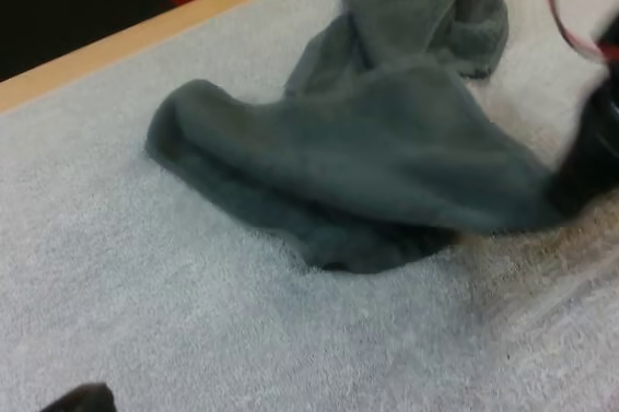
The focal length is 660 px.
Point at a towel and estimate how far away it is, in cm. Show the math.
Location: (377, 161)
Endpoints: (163, 165), (464, 85)
Size in pixels = sqrt((464 - 163)^2 + (165 - 85)^2) = 311 px
True size ≈ 23.6 cm
Depth = focal length * true size / size in pixels = 660 * 23.6 / 311 = 50.1 cm
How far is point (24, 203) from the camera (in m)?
0.509
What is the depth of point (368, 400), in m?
0.410
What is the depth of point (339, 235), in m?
0.474
